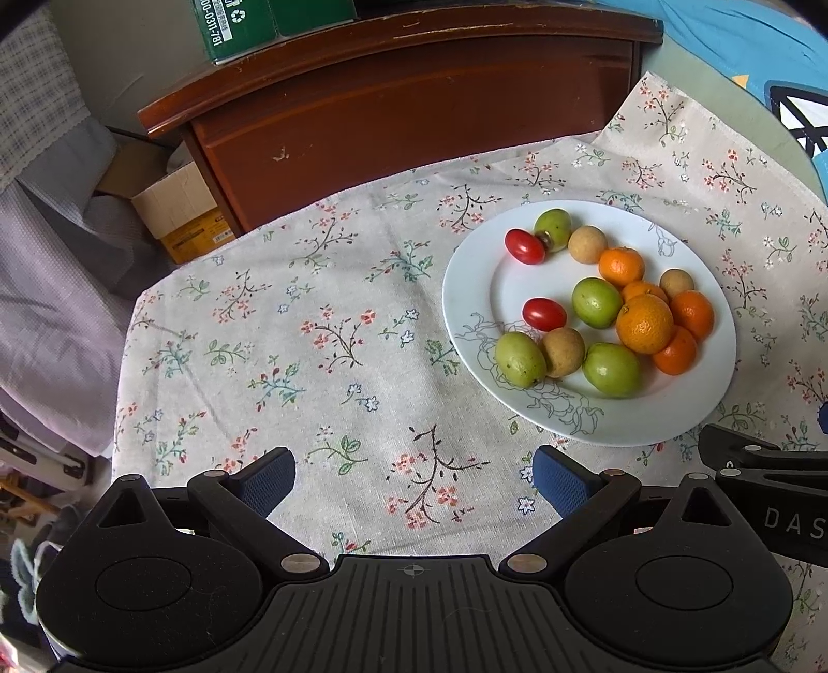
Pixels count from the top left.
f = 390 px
If a short strip of tape had to go all the way around its width, which is it less likely to reach around, the green fruit located at 518,356 or the white plate located at 487,288? Return JSON.

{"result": "the white plate"}

Which way should a virtual pan shift the view, right or left, so that the cardboard box located at 179,211 drifts toward the edge? Return JSON.

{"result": "right"}

To drag the cardboard box located at 179,211 away from the centre of the photo, which way should it be pulled, right or left? Return JSON.

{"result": "left"}

